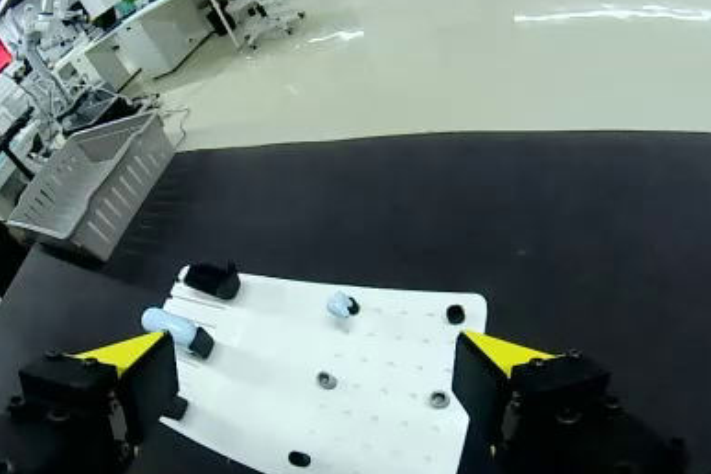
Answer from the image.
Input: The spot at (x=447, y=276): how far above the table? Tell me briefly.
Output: It's 0.0 inches up.
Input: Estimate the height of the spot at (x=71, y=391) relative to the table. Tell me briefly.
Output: It's 8.5 inches up.
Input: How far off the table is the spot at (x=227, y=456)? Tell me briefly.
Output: Its height is 0.0 inches.
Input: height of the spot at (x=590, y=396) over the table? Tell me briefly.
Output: It's 6.9 inches up.
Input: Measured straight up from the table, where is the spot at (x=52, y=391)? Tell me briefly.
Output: Its height is 8.5 inches.
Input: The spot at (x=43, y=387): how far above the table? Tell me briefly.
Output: Its height is 8.6 inches.
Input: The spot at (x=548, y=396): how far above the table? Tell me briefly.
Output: Its height is 7.1 inches.
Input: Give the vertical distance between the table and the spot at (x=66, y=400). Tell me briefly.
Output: Its height is 8.4 inches.
